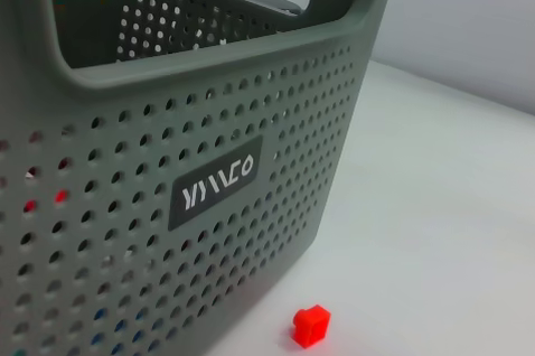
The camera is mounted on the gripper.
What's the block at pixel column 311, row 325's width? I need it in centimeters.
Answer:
Probably around 1.8 cm.
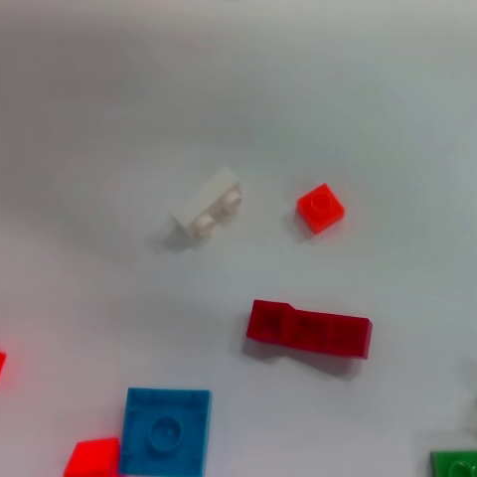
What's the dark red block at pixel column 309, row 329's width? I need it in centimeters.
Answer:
Probably around 1.6 cm.
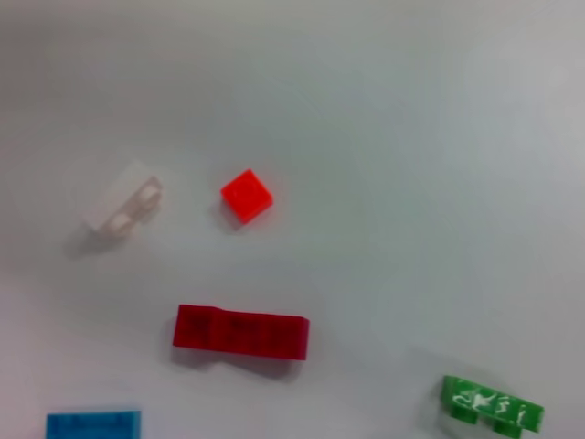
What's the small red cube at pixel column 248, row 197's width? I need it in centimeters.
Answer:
Probably around 1.6 cm.
